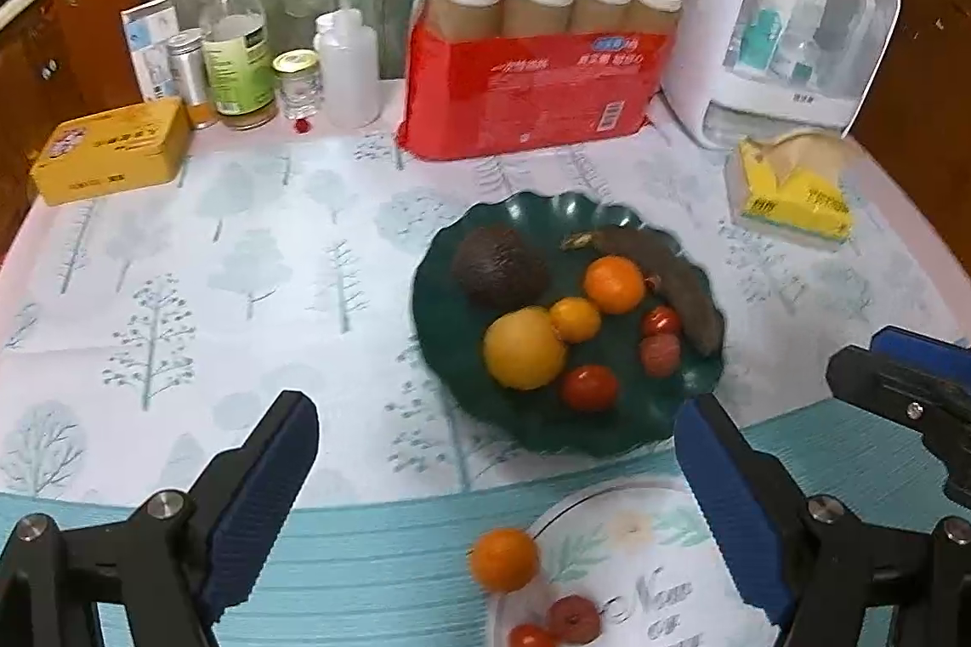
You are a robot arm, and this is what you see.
In the image, to move the avocado at (495,265) to the cherry tomato at (589,388), is the direction down or up?
A) up B) down
B
With the gripper fingers opening to 8 cm, is the small yellow citrus at (524,354) too wide to fit between them?
A) Yes B) No
B
